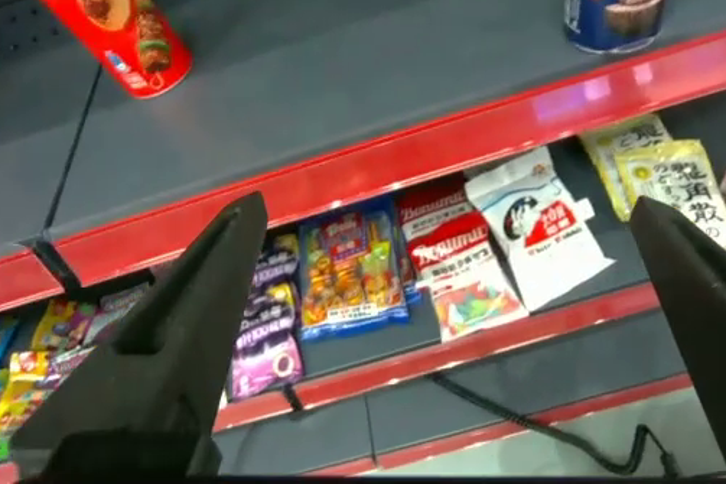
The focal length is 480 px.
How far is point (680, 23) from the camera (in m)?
0.314
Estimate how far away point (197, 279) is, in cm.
9.3
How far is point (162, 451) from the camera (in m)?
0.063
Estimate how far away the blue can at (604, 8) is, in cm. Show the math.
Actual size ≈ 5.8 cm
Endpoints: (565, 8), (661, 8)
Size in the image = 661 - 565 = 96 px
Depth = focal length · actual size / size in the image = 480 · 5.8 / 96 = 29.0 cm
